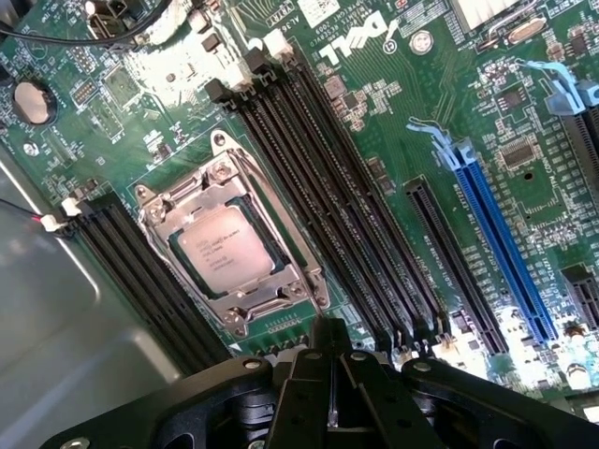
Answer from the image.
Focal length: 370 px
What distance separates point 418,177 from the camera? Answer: It's about 15.7 cm away.
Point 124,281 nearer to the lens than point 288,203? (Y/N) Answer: N.
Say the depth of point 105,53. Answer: About 17.2 cm from the camera.
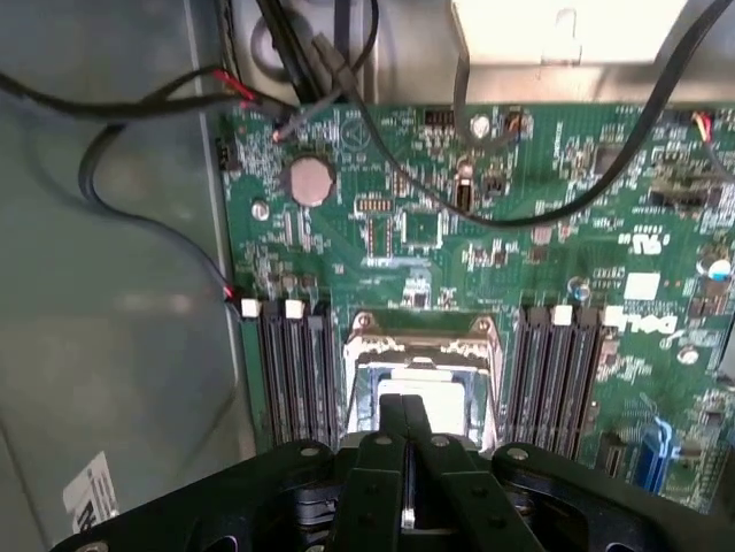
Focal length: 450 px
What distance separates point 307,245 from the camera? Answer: It's about 21.1 cm away.
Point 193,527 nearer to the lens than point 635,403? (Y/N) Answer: Y.
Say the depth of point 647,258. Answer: About 19.4 cm from the camera.
